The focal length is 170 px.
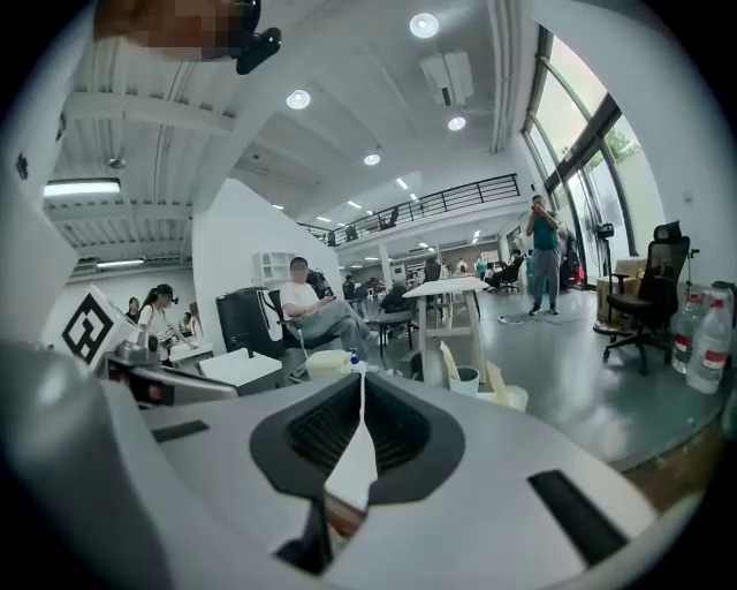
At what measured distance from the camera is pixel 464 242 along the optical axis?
672.3 cm

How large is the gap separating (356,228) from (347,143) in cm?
345.6

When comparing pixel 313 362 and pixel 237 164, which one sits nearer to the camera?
pixel 313 362

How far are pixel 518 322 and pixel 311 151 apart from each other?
718.7 centimetres

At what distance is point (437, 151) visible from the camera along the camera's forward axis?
15.860ft

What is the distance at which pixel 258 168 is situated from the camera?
198.79 inches

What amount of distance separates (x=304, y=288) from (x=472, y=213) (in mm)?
5404

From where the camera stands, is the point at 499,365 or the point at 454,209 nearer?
the point at 499,365

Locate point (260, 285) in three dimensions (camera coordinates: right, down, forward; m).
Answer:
(-2.161, -0.111, 3.230)

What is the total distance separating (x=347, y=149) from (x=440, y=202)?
145.07 inches

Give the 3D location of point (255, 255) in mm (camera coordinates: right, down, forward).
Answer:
(-2293, -726, 3181)

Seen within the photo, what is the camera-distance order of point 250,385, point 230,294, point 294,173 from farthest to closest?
point 294,173 → point 230,294 → point 250,385

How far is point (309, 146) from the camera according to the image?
15.321 feet

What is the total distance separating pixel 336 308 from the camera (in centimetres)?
156.1

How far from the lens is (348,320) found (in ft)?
5.218

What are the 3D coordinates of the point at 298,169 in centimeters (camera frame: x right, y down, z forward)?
(-259.2, -458.6, 560.7)

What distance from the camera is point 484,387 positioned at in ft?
3.358

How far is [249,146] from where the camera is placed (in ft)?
13.000

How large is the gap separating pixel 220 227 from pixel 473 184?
684.5 cm

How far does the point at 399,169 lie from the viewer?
5.903m

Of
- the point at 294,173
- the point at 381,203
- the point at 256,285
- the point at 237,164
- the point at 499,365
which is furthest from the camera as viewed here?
the point at 381,203

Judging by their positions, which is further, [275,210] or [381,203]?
[381,203]

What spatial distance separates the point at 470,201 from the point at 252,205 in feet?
20.118
